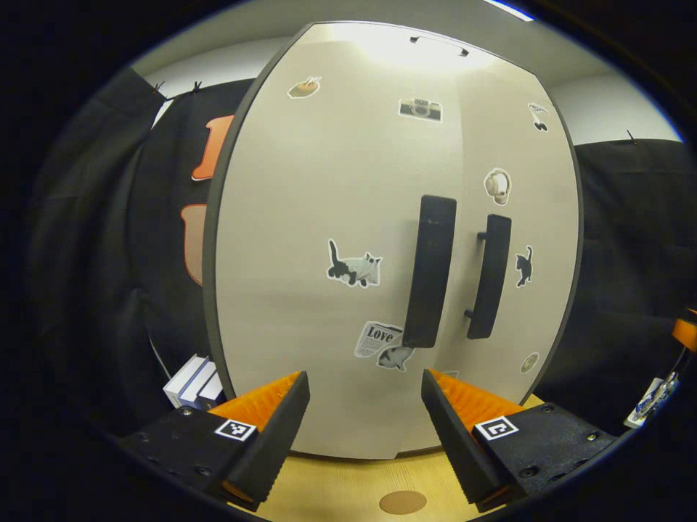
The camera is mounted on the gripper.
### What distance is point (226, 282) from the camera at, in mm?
197

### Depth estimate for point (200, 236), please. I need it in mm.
643

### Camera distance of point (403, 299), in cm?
21.0

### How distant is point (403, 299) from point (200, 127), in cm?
99.3

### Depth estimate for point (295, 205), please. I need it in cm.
19.5

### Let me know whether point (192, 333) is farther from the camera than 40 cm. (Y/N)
Y.

